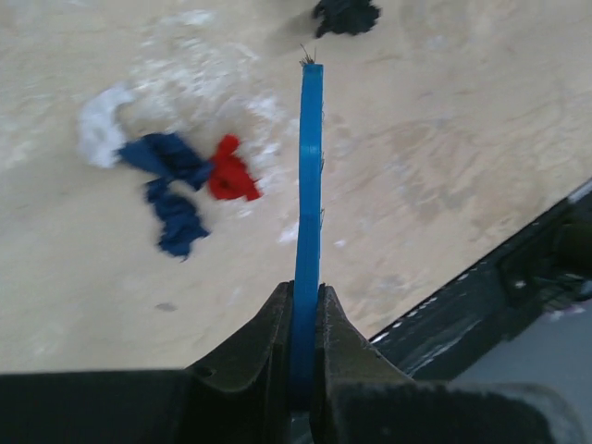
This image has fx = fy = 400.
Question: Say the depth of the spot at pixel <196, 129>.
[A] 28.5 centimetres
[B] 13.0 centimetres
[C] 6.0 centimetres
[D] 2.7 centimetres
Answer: A

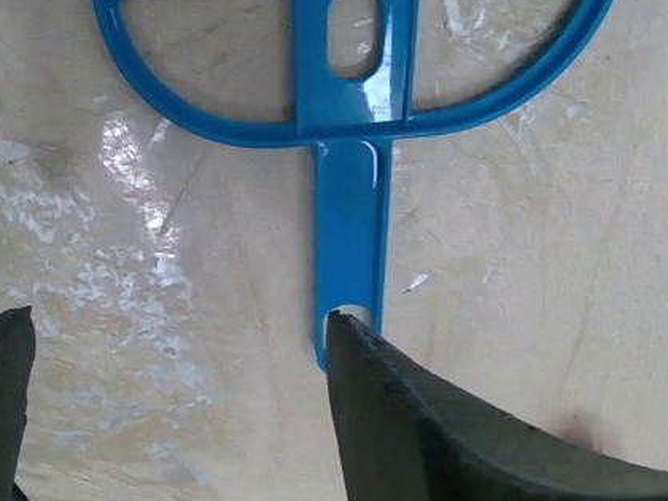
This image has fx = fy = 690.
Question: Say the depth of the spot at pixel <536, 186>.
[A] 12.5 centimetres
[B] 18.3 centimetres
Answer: B

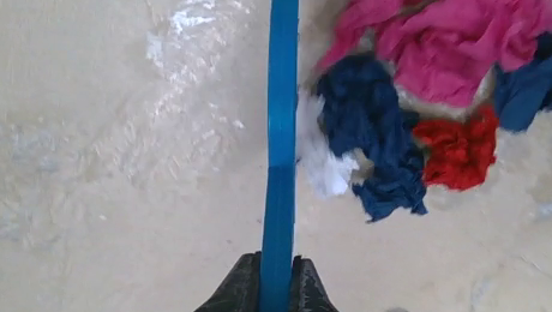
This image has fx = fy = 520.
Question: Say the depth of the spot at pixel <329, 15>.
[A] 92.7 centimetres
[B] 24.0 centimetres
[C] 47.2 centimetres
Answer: B

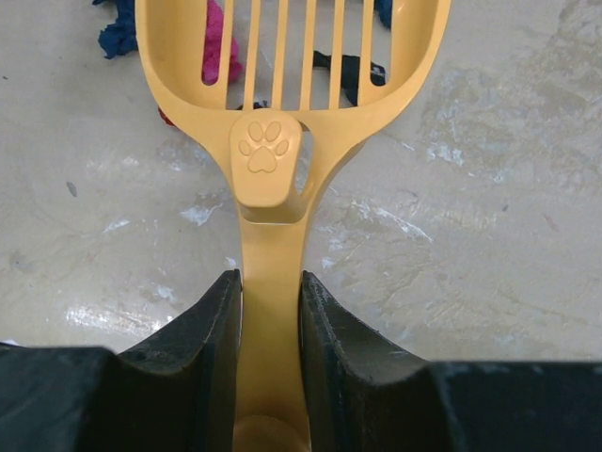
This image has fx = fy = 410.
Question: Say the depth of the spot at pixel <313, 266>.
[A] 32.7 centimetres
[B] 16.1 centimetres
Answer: A

